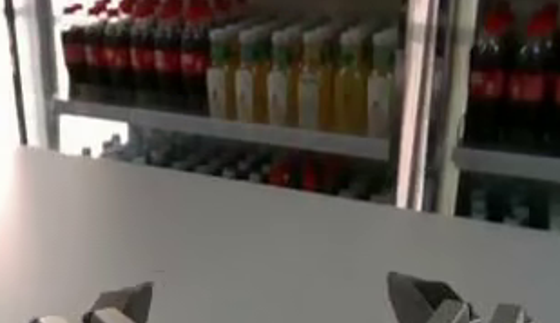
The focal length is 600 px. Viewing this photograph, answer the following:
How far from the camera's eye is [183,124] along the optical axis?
134.0 centimetres

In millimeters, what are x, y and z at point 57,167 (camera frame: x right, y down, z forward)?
(-291, 8, 771)

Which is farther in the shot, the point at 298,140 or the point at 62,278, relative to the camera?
the point at 298,140

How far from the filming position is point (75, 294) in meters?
0.481

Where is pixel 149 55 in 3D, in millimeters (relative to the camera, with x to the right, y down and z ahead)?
(-299, -242, 1363)

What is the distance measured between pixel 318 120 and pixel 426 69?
0.965ft

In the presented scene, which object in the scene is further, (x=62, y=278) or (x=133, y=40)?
(x=133, y=40)

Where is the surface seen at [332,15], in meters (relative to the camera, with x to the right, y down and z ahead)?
(0.124, -0.350, 1.450)

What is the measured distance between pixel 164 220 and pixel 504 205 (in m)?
0.849

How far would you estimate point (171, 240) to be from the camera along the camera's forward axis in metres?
0.575

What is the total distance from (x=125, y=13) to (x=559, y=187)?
1.051 meters

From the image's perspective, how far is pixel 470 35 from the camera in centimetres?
108.8

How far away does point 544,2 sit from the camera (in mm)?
1294

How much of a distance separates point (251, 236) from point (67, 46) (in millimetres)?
1069

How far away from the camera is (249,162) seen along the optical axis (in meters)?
1.492

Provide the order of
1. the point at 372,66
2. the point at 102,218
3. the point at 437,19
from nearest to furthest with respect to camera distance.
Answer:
the point at 102,218 < the point at 437,19 < the point at 372,66

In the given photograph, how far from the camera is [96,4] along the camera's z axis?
1.476 meters

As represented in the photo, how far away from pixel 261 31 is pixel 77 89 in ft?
1.741

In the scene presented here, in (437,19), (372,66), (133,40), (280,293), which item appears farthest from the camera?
(133,40)

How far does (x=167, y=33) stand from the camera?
133.0 centimetres

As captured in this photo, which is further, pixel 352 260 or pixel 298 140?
pixel 298 140

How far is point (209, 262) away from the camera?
53.5 cm

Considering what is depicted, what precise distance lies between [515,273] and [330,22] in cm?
92.5
